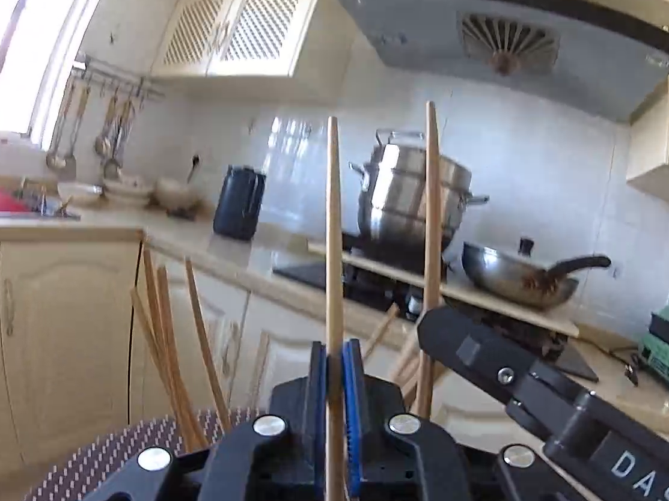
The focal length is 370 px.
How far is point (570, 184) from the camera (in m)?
1.01
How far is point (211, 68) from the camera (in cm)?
119.4
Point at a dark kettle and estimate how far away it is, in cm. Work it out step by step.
Position in the image: (239, 202)
Edges: (219, 198), (261, 207)
Apparent span = sqrt((261 - 219)^2 + (207 - 198)^2) = 43 px
Actual span: about 14.0 cm
Depth = focal length * actual span / apparent span = 370 * 14.0 / 43 = 120.5 cm
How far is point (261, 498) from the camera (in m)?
0.06
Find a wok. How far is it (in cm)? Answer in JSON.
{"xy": [519, 274], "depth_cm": 71.9}
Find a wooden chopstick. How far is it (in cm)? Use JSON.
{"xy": [333, 217], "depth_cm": 15.6}
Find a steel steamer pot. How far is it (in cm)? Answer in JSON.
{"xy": [409, 205], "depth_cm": 86.8}
